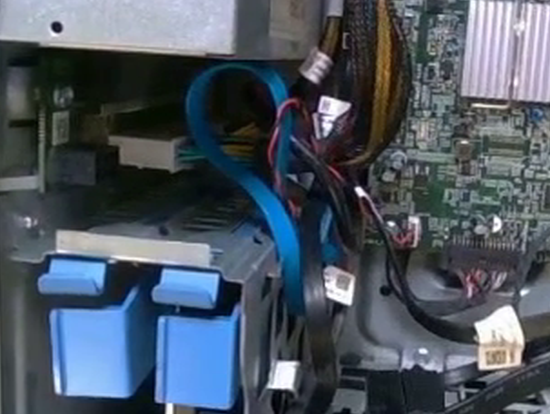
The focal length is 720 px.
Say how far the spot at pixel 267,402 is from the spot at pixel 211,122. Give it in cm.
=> 10 cm
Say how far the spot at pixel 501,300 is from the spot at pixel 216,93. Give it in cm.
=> 16 cm
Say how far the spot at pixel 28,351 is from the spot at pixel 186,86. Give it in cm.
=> 11 cm
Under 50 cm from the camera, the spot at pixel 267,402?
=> Yes
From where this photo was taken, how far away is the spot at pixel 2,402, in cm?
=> 21 cm
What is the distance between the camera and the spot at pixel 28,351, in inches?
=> 9 in
